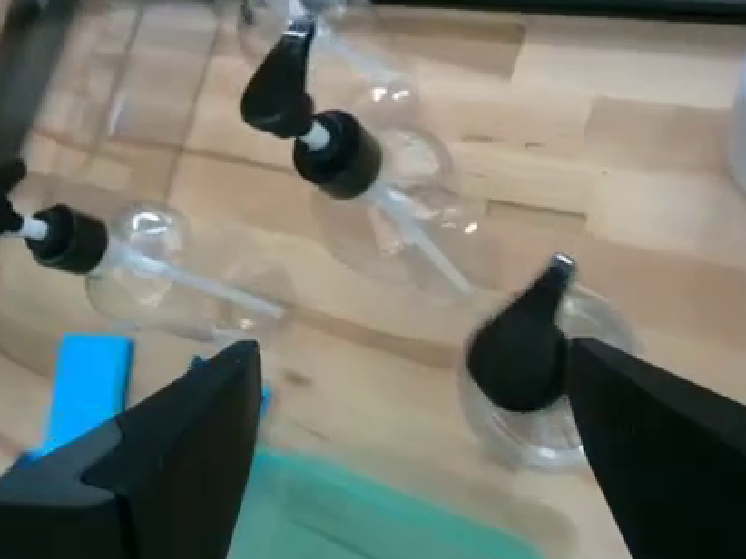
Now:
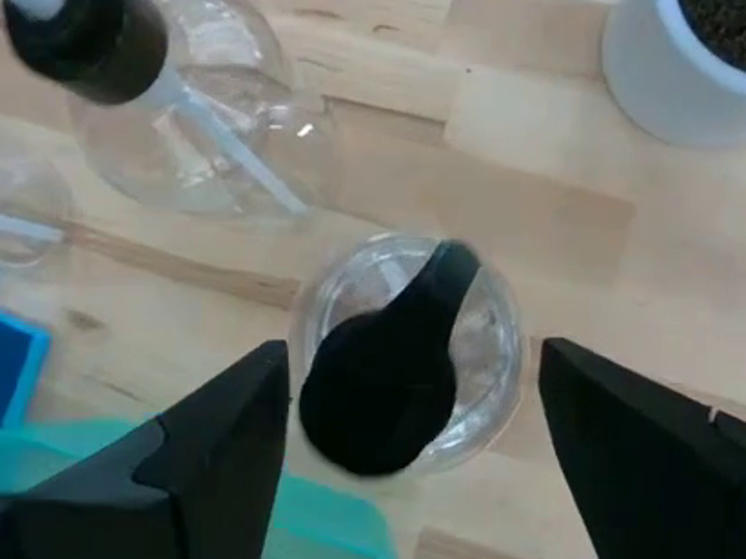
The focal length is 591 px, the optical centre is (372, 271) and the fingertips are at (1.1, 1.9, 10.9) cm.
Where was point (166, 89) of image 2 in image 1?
[377, 190]
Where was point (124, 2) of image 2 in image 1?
[360, 137]
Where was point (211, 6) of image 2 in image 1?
[407, 137]
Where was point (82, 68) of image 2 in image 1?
[331, 177]
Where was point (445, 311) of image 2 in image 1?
[548, 294]
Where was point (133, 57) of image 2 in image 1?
[361, 170]
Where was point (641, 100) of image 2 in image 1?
out of view
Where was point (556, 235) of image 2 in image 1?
[690, 302]
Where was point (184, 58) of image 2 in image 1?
[389, 171]
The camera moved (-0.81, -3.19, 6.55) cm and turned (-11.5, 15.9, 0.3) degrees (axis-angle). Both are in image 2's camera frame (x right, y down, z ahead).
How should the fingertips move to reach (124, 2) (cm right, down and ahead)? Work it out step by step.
In image 1: (360, 137)
Lens distortion: small
With the camera's turn undone = (360, 137) rotated by (11.5, -15.9, -0.3) degrees = (182, -6)
Disparity in x = 182 - 124 = 58 px
Pixels from centre = 182 - 372 = -190 px
Depth = (focal length * move right - pixels from centre * move ahead) / disparity = (591 * (-0.81) - (-190) * 6.55) / 58 = (-478.71 - (-1244.5)) / 58 = 765.79 / 58 = 13.2 cm
Right of the camera = (x - centre x) * depth / focal length = (124 - 372) * 13.2 / 591 = -5.5 cm
Down from the camera = (y - centre y) * depth / focal length = (2 - 271) * 13.2 / 591 = -6.0 cm
From the fingertips = (right, down, depth) - fingertips = (-5.5, -6.0, 13.2) - (1.1, 1.9, 10.9) = (-6.6, -7.9, 2.3) cm
Between the fingers? no
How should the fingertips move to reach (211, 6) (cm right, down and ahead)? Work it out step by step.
In image 1: (407, 137)
Lens distortion: small, but the parallax is too slight for a reliable depth
Depth: about 17.2 cm
Right of the camera = (x - centre x) * depth / focal length = (211 - 372) * 17.2 / 591 = -4.7 cm
Down from the camera = (y - centre y) * depth / focal length = (6 - 271) * 17.2 / 591 = -7.7 cm
From the fingertips = (right, down, depth) - fingertips = (-4.7, -7.7, 17.2) - (1.1, 1.9, 10.9) = (-5.8, -9.6, 6.3) cm
Between the fingers? no
